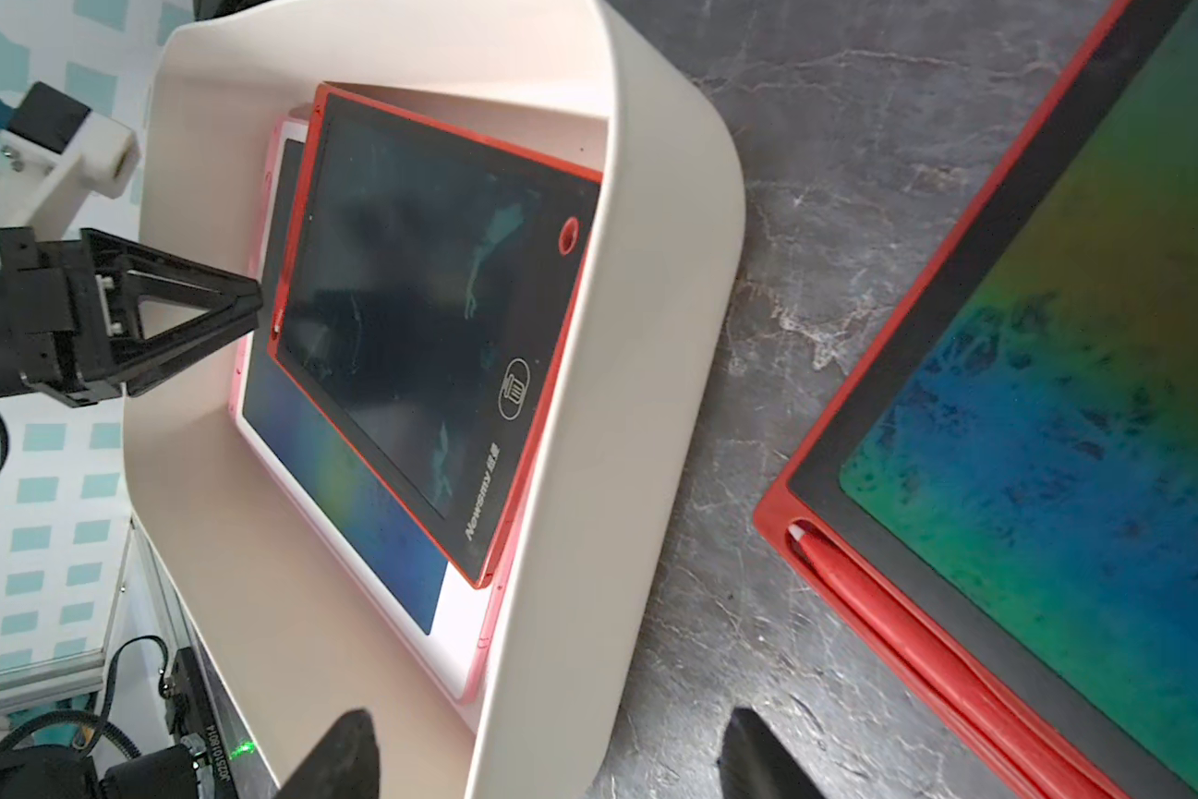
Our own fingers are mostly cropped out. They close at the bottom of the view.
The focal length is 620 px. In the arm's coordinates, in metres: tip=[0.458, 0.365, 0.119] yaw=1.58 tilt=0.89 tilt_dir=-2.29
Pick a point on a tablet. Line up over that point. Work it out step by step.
Tablet: at (1111, 495)
Spot straight below the gripper: (811, 631)
Gap right in the image ≈ 0.063 m
Gap up in the image ≈ 0.037 m
Image right, in the arm's axes = (cos(yaw), sin(yaw)) = (cos(1.58), sin(1.58)) = (-0.009, 1.000)
Image up, in the arm's axes = (-sin(yaw), cos(yaw)) = (-1.000, -0.009)
Move = gap right × image right + gap up × image up = 0.063 × (-0.009, 1.000) + 0.037 × (-1.000, -0.009) = (-0.038, 0.063) m
Target = tip + move = (0.458, 0.365) + (-0.038, 0.063) = (0.420, 0.428) m
Distance to move = √((-0.038)² + 0.063²) = 0.074 m
Lined up already (within 0.02 m)? 0.074 ≥ 0.02, so no
